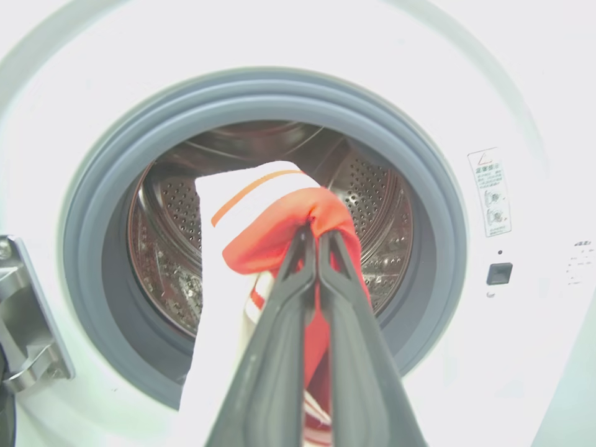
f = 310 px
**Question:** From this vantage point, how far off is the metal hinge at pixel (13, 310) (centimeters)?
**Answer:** 25.9 cm

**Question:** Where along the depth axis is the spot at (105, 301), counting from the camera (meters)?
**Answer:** 0.267 m

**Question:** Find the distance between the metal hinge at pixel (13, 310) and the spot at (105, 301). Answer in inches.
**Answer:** 2.8 in

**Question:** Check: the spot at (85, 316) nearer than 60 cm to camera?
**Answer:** yes

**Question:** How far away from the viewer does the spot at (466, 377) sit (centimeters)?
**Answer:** 31.4 cm

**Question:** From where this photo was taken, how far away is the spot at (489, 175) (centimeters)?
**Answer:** 23.4 cm

